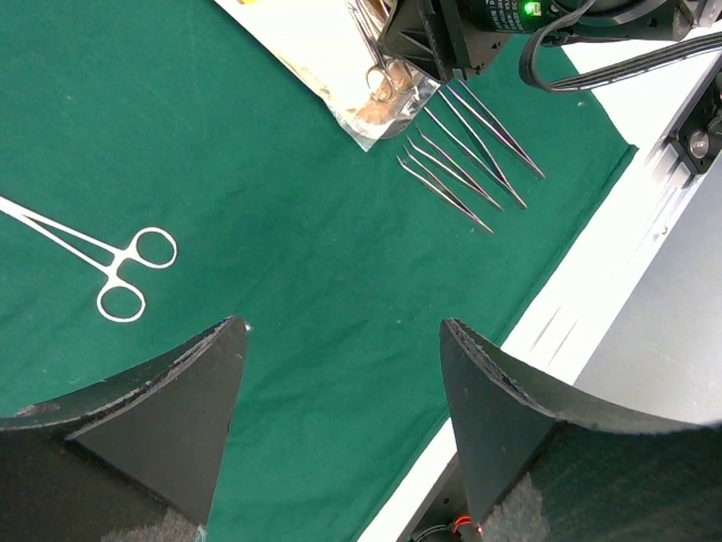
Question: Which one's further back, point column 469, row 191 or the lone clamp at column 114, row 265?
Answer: Point column 469, row 191.

